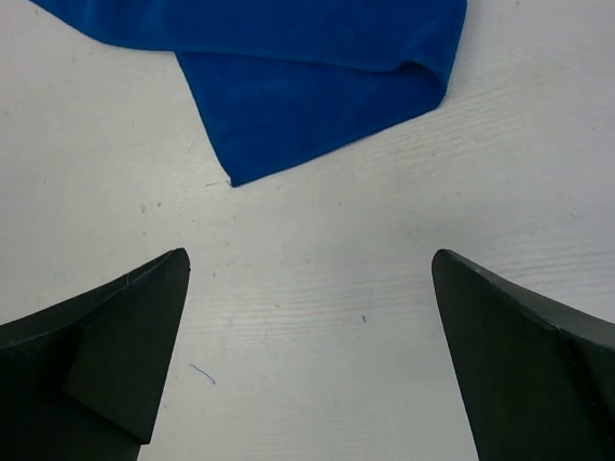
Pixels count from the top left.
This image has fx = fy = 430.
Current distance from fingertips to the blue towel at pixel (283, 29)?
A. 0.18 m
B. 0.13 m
A.

